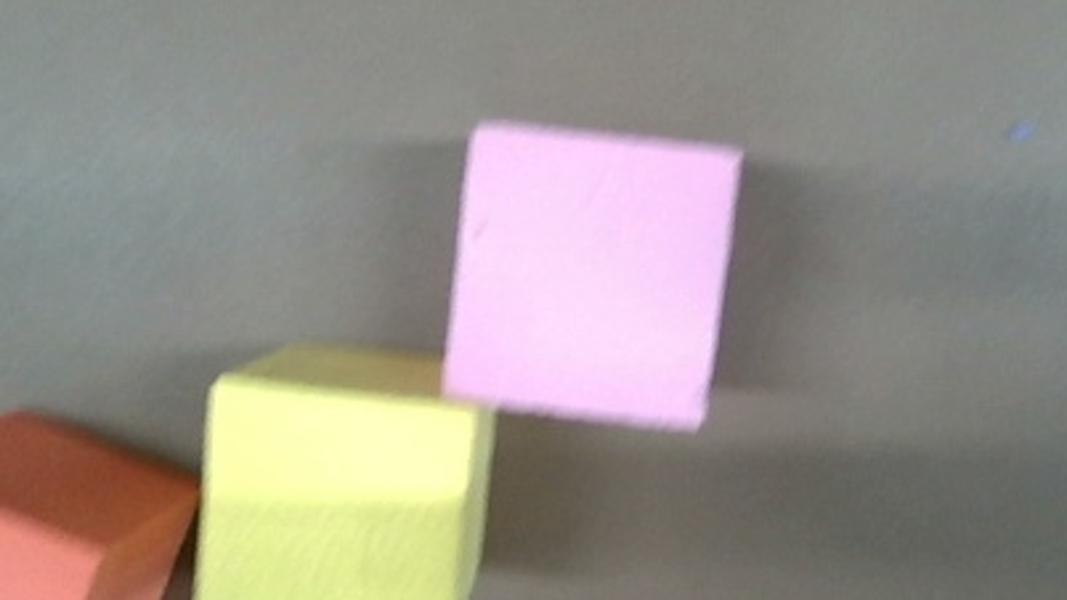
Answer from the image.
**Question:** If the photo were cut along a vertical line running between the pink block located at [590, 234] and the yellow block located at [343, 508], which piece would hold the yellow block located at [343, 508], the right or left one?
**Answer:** left

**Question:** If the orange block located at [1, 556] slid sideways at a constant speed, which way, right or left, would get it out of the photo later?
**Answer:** right

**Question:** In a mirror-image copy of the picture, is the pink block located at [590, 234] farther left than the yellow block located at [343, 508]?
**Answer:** yes

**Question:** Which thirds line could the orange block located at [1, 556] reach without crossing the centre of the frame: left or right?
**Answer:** left

